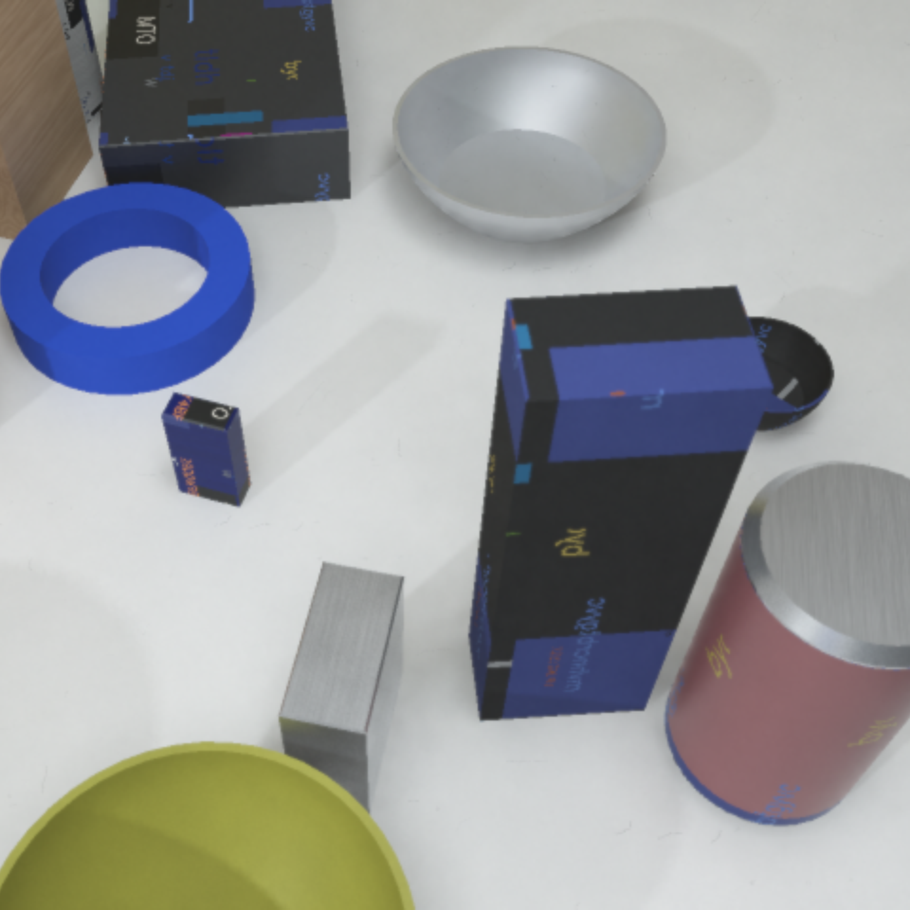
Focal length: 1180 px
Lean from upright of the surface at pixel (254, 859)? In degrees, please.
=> 42°
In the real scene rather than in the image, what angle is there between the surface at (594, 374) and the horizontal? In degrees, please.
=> 0°
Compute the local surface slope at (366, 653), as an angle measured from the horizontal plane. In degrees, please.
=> 0°
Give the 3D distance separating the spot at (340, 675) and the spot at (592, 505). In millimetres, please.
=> 95 millimeters
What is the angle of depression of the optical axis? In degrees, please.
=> 53°
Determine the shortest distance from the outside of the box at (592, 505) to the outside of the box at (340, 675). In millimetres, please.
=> 26 millimeters
